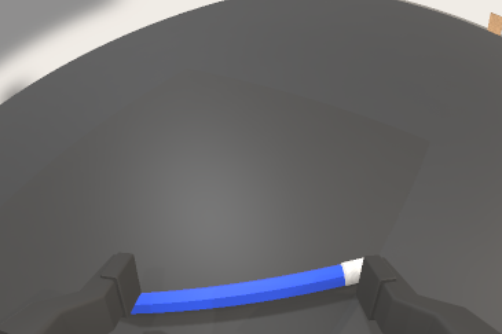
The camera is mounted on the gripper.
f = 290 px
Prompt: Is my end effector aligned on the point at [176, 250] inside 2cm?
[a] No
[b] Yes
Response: [a] No

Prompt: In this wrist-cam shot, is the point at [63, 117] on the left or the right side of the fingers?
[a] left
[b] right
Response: [a] left

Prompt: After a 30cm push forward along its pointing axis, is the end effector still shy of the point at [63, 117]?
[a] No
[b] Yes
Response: [a] No

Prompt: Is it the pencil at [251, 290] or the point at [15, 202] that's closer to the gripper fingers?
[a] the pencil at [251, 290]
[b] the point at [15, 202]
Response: [a] the pencil at [251, 290]

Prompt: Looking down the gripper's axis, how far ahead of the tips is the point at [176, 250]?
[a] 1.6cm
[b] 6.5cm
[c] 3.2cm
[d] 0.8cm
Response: [c] 3.2cm

